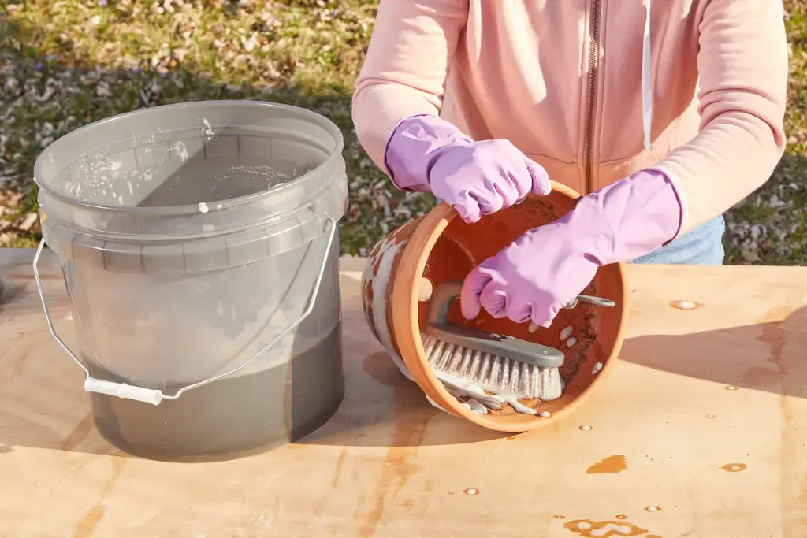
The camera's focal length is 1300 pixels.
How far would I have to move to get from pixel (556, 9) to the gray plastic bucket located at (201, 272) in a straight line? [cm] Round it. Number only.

54

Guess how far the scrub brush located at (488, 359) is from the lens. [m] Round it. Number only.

1.31

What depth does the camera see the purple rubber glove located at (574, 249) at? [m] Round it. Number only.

1.20

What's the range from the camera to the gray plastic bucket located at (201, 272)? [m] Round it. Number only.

1.15

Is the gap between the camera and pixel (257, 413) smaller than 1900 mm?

Yes

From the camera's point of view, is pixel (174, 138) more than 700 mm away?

Yes

